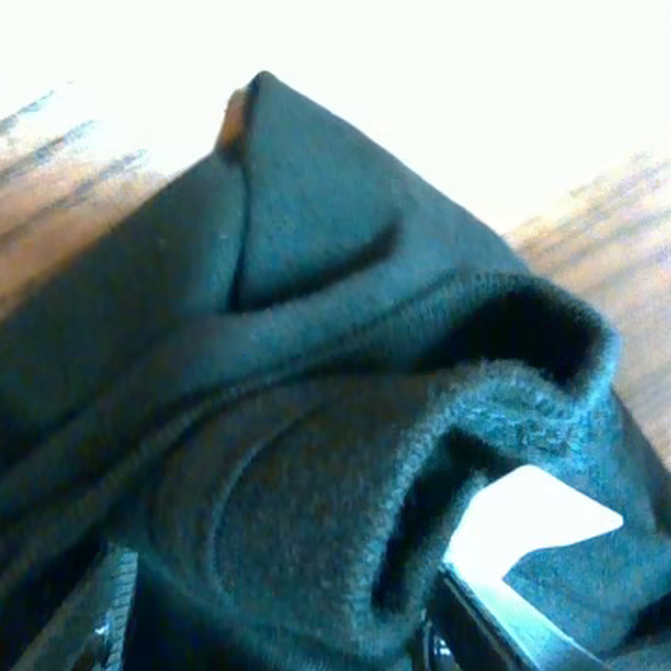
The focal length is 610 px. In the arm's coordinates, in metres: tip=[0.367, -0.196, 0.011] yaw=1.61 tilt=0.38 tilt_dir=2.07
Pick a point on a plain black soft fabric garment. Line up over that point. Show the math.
Plain black soft fabric garment: at (245, 407)
Spot straight below the gripper: (268, 551)
Offset right in the picture ≈ -0.004 m
Offset up in the picture ≈ 0.025 m
Picture right, in the arm's axes = (cos(yaw), sin(yaw)) = (cos(1.61), sin(1.61)) = (-0.039, 0.999)
Picture up, in the arm's axes = (-sin(yaw), cos(yaw)) = (-0.999, -0.039)
Move = offset right × picture right + offset up × picture up = -0.004 × (-0.039, 0.999) + 0.025 × (-0.999, -0.039) = (-0.025, -0.005) m
Goal = tip + move = (0.367, -0.196) + (-0.025, -0.005) = (0.342, -0.201) m
Distance to move = √((-0.025)² + (-0.005)²) = 0.025 m
Lined up before moving (within 0.02 m)? 0.025 ≥ 0.02, so no
